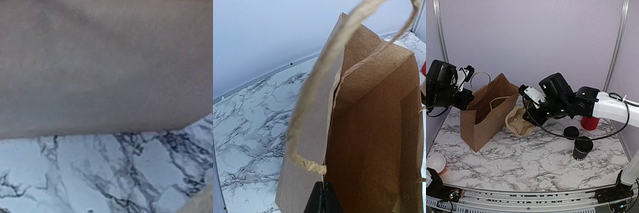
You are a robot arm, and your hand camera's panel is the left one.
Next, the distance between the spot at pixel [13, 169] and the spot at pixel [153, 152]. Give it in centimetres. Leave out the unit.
15.2
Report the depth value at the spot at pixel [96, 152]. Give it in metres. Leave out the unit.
0.391
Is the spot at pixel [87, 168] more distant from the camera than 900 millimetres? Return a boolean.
False
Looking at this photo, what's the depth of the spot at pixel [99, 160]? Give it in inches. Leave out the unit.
15.2
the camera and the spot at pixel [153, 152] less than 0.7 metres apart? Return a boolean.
True
